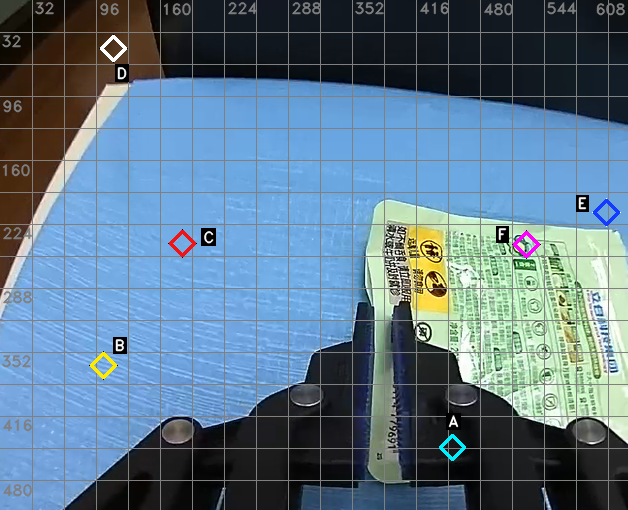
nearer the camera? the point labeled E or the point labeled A Looks like the point labeled A.
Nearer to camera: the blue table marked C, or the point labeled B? The point labeled B is the nearer one.
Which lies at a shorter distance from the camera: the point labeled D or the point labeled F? I'd say the point labeled F.
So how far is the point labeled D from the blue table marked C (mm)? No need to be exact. The distance is about 1066 millimetres.
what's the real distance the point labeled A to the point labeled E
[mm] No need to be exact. Best guess: 161 millimetres.
